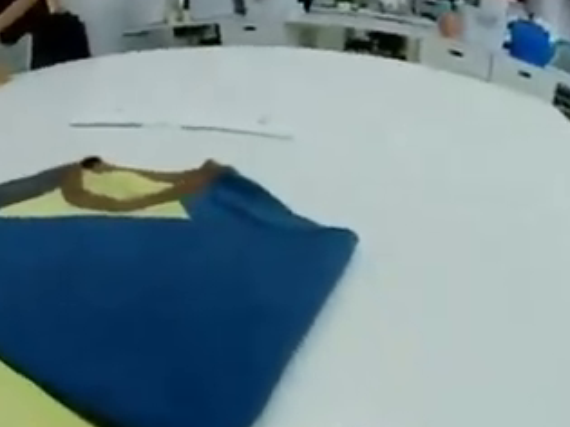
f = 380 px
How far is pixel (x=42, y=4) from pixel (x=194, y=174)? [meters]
I'd say 1.524 m.
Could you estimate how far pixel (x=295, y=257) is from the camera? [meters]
The camera is 0.194 m from pixel (x=295, y=257).
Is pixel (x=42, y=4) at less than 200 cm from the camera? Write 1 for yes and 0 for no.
1
